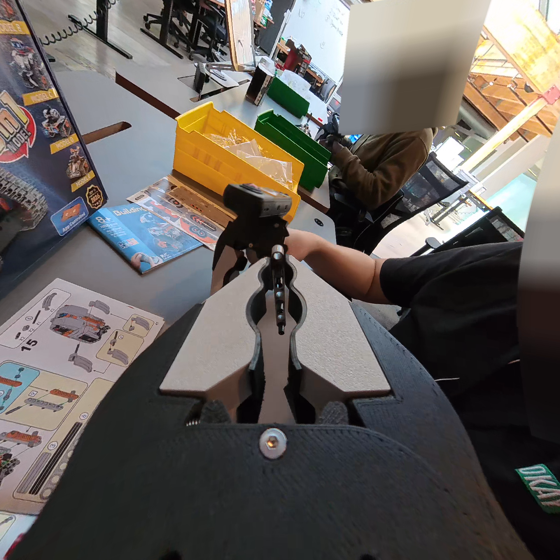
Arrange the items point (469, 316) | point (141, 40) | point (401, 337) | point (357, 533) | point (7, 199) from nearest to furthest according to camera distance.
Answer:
point (357, 533)
point (7, 199)
point (469, 316)
point (401, 337)
point (141, 40)

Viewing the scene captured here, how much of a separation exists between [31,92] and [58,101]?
0.031m

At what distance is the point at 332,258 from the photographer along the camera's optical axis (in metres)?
0.461

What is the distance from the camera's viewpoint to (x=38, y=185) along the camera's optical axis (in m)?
0.242

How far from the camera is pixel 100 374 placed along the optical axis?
0.786 feet

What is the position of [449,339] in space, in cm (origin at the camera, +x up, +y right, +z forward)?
(-8.4, 24.1, 33.4)

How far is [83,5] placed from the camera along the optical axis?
2656 mm

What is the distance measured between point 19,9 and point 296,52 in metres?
2.119

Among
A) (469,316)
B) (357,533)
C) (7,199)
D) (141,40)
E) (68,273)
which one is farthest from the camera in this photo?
(141,40)

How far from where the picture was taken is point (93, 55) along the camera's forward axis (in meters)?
2.091

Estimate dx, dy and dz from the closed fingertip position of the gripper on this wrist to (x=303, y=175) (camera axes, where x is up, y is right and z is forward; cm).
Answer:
(35.3, 8.4, 67.1)

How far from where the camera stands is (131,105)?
578 millimetres

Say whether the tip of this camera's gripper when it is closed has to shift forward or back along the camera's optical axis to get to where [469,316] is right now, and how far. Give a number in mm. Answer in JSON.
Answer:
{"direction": "forward", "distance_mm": 181}

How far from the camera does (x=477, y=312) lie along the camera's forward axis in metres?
0.331

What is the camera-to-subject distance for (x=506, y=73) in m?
4.586

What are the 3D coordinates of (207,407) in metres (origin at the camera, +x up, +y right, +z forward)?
(-0.032, -0.019, 0.060)

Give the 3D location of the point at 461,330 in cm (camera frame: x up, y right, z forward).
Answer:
(-7.1, 25.4, 32.9)

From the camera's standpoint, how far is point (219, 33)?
3470 mm

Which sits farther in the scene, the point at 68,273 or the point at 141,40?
the point at 141,40

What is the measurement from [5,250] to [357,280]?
1.668ft

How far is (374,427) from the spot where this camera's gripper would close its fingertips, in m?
0.111

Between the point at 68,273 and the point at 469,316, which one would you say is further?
the point at 469,316

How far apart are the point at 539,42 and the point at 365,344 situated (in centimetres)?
722.3

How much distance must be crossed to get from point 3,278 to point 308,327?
1.002ft

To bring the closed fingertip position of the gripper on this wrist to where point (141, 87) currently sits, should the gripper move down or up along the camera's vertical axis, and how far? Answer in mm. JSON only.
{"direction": "up", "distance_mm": 540}

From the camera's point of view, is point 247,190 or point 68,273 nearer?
point 247,190

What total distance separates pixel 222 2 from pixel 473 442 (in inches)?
209.83
